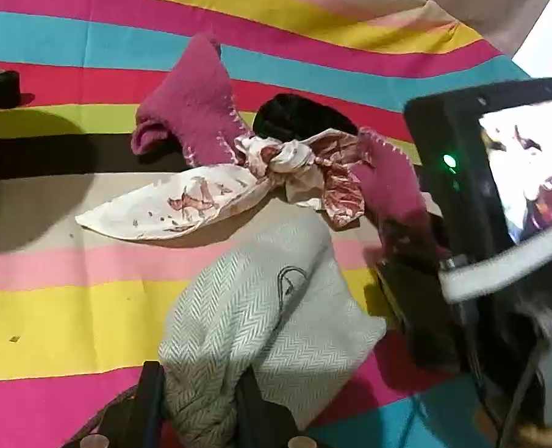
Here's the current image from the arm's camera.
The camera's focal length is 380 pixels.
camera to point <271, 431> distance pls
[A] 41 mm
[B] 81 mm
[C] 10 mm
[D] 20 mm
[B]
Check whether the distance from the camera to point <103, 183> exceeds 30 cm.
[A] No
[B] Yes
[A]
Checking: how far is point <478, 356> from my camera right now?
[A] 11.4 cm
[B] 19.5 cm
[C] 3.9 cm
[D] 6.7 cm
[A]
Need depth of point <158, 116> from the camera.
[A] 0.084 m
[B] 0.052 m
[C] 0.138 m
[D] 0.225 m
[D]
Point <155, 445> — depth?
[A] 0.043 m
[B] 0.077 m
[B]
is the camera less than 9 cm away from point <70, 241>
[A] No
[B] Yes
[A]
